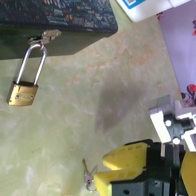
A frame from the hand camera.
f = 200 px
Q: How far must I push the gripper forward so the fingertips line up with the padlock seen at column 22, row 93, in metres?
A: 0.119
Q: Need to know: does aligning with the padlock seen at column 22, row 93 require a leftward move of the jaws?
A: yes
